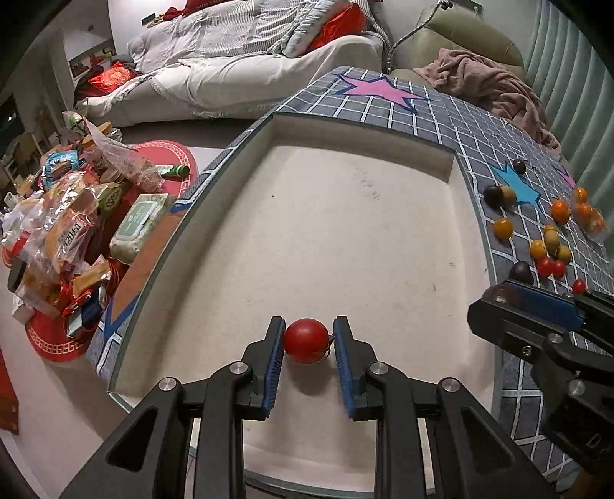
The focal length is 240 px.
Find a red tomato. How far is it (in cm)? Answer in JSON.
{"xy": [306, 340], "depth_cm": 10.5}
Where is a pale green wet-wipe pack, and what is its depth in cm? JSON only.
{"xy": [141, 227], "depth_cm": 34.8}
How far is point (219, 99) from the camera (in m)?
0.949
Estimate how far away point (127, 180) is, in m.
0.439
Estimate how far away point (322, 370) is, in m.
0.125
